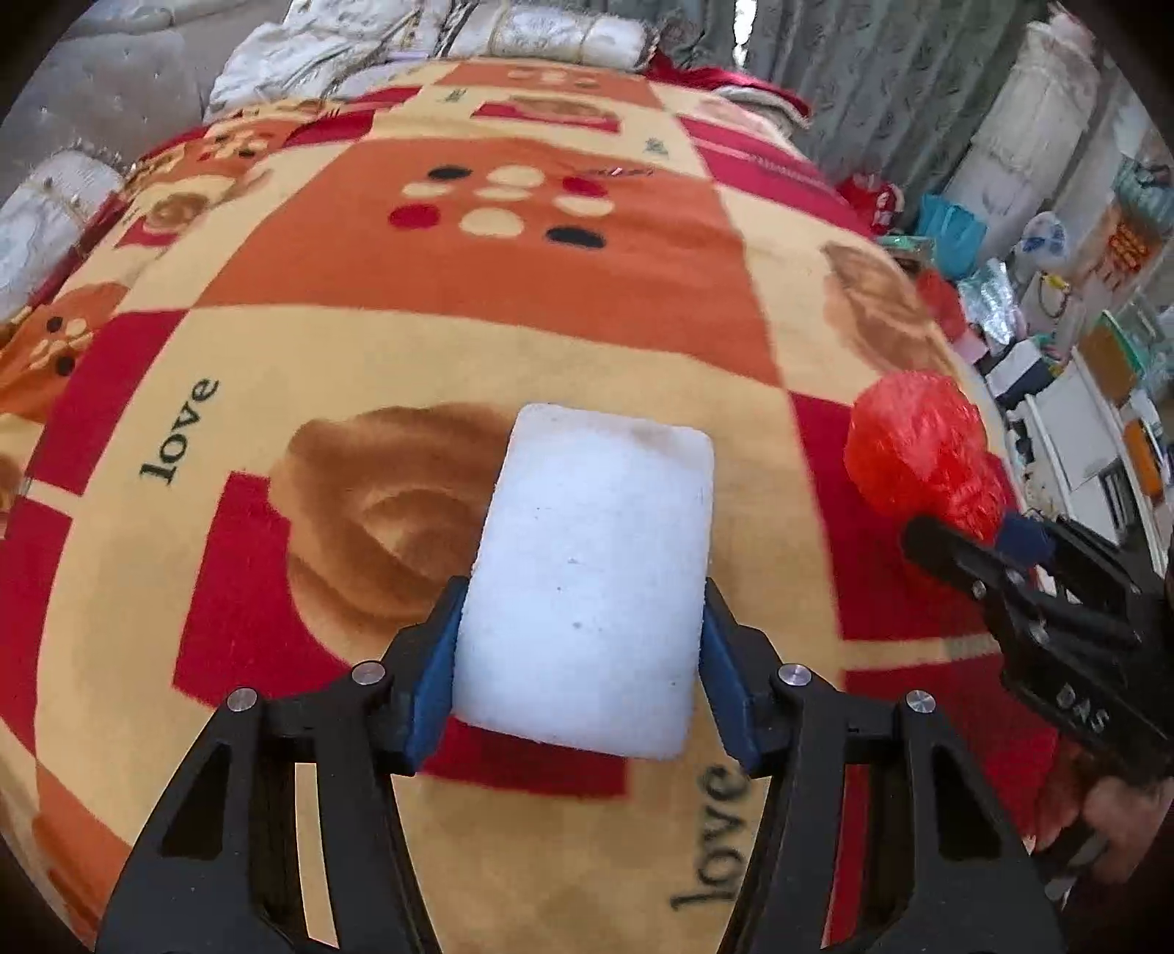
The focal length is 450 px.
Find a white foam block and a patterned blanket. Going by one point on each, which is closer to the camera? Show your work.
White foam block: at (591, 579), depth ~ 10.1 cm
Patterned blanket: at (439, 309), depth ~ 19.4 cm
Compare the depths: 10.1 < 19.4
Closer to the camera: white foam block
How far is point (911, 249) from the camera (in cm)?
135.9
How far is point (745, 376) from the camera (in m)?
0.205
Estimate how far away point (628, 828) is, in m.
0.107
